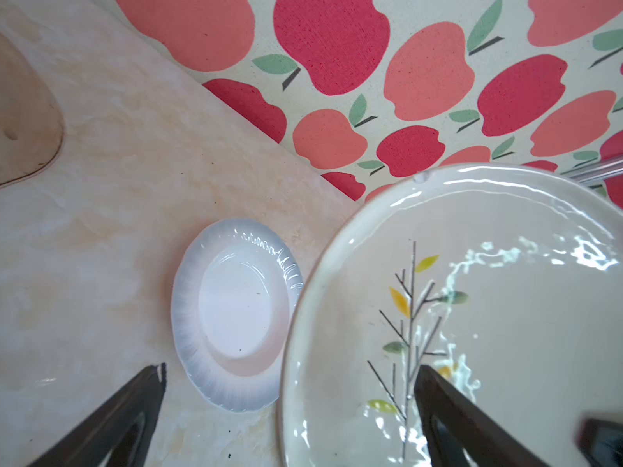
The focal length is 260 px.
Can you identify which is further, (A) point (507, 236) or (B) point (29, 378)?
(B) point (29, 378)

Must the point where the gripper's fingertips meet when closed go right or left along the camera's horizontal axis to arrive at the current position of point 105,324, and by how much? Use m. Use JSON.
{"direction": "left", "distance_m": 0.176}

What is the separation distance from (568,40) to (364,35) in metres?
0.33

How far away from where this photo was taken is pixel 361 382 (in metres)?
0.14

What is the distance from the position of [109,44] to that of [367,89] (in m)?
0.38

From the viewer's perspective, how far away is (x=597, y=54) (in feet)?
1.54

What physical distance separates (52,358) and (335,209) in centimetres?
55.4

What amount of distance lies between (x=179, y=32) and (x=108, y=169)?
21.3 centimetres

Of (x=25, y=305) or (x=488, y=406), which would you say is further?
(x=25, y=305)

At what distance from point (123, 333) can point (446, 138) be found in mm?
668

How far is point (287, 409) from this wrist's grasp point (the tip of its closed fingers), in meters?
0.03

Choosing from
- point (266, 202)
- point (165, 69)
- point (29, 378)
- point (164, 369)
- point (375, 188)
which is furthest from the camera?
point (375, 188)

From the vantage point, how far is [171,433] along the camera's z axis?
24.3cm

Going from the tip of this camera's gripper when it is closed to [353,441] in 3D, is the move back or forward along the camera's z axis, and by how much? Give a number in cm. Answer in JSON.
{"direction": "forward", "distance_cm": 3.7}

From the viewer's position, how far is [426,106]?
0.52 m

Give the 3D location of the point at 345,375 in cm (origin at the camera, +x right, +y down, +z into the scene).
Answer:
(1.6, 6.6, 13.2)

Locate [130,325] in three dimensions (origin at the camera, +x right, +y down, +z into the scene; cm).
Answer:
(-17.2, 8.2, 23.5)

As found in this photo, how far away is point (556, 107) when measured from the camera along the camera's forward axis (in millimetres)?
564

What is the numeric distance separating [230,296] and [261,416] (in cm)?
14.6

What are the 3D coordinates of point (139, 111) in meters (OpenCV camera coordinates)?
(-0.208, -0.138, 0.297)

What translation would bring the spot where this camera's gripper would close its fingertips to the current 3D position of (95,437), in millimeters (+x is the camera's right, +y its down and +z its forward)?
(-45, -2, -35)

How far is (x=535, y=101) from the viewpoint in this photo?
1.783 ft

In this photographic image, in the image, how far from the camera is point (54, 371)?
0.19 m

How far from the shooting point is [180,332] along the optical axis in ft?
0.78

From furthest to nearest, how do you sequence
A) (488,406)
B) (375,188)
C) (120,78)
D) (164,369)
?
1. (375,188)
2. (120,78)
3. (164,369)
4. (488,406)

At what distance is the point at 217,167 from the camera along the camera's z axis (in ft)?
1.24

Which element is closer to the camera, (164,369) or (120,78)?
(164,369)
